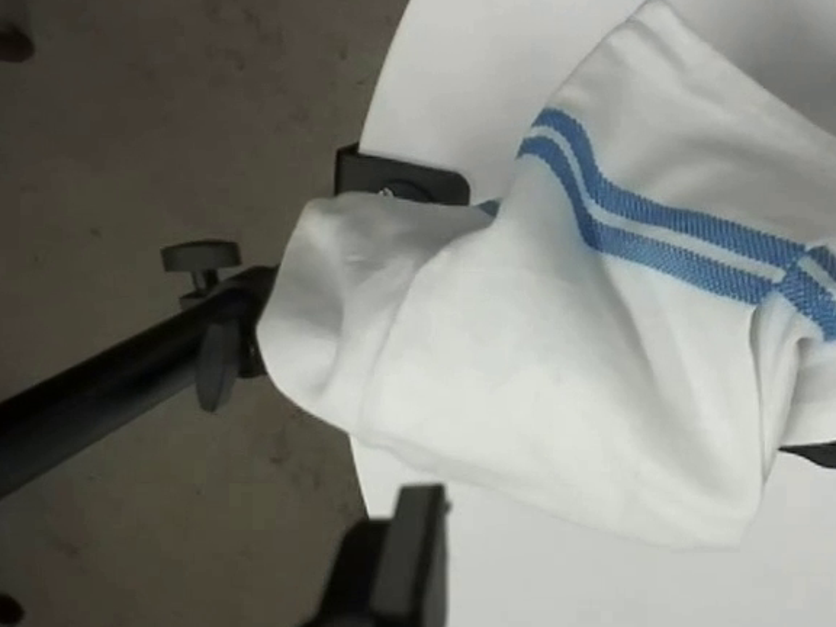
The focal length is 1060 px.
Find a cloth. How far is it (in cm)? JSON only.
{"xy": [579, 341], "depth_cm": 35.1}
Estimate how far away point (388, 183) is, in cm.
63.9
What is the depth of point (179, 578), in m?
1.859
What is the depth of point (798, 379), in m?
0.323
